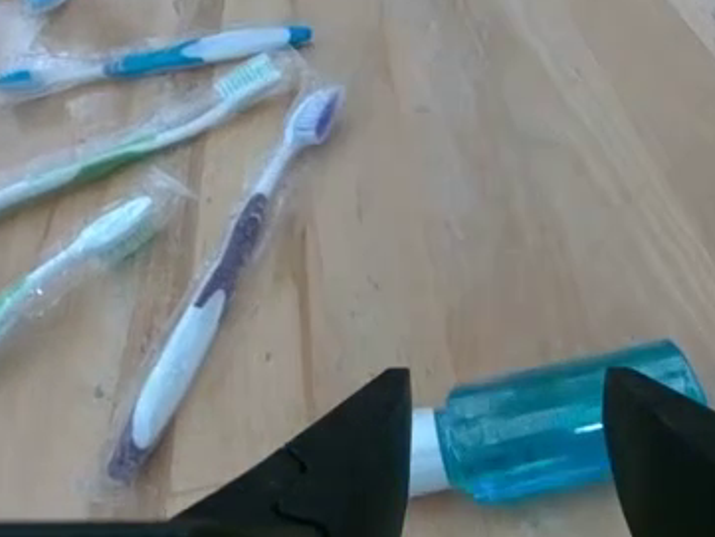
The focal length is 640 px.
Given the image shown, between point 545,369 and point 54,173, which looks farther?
point 54,173

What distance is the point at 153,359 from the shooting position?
0.785 feet

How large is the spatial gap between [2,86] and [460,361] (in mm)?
320

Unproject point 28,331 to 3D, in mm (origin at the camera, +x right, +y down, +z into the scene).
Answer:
(-126, 25, 266)

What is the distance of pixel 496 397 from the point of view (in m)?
0.171

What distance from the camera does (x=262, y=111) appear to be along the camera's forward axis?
0.322 metres

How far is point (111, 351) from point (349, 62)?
18.1 centimetres

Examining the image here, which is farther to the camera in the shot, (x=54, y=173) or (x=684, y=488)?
(x=54, y=173)

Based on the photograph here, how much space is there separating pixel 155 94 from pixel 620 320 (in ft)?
0.896

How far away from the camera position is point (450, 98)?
293 millimetres

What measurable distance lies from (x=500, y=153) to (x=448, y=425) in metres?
0.132

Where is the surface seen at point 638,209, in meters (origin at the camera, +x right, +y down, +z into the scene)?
(0.103, -0.022, 0.223)

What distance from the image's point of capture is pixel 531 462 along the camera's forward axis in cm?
16.1

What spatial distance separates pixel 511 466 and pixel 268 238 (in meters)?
0.141

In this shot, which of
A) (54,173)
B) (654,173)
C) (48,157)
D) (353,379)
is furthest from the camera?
(48,157)

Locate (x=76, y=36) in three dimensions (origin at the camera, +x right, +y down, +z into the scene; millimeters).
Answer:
(-174, -145, 430)

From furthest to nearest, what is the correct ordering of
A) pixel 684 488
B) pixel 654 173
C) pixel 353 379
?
pixel 654 173 > pixel 353 379 > pixel 684 488

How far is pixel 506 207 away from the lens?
24.1cm

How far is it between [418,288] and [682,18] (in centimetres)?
19.1

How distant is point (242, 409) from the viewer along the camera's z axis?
0.705 feet

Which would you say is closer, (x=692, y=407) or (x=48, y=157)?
(x=692, y=407)

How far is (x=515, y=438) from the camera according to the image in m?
0.163

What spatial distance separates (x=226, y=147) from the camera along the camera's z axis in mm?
310
